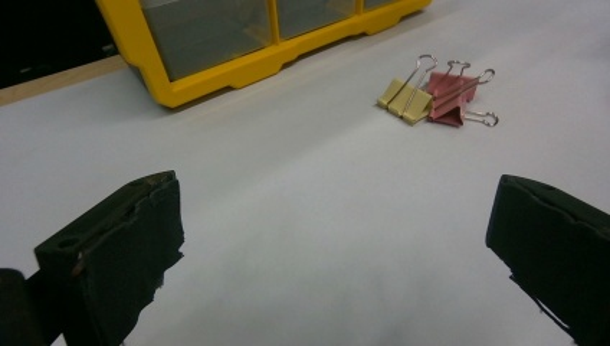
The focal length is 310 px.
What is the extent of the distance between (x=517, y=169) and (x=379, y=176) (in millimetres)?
104

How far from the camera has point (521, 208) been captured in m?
0.078

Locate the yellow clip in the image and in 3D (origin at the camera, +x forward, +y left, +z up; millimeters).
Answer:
(406, 100), at (272, -88, 64)

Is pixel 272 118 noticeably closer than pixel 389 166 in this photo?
No

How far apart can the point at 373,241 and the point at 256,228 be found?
75 millimetres

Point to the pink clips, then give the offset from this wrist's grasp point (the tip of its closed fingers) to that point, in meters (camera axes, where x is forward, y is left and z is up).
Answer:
(451,98), offset (0.161, -0.119, 0.073)

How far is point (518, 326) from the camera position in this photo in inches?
6.34

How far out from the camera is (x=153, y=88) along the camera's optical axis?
268mm

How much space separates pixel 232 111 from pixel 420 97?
0.169m

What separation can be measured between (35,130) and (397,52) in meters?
0.375

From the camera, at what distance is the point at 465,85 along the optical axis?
0.929 feet

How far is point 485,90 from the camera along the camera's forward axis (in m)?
0.303

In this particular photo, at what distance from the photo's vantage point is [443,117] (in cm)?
27.0

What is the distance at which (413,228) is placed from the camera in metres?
0.202

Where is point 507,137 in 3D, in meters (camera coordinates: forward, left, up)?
(0.256, -0.167, 0.029)

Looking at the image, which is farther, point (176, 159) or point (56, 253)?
point (176, 159)

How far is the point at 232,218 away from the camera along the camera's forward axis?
0.694 ft

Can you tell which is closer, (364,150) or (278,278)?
(278,278)

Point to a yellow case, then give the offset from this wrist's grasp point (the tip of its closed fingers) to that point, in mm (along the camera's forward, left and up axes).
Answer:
[216, 43], offset (178, 93, 129)

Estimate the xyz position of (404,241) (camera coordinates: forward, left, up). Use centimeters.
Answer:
(19.5, -6.3, -4.3)
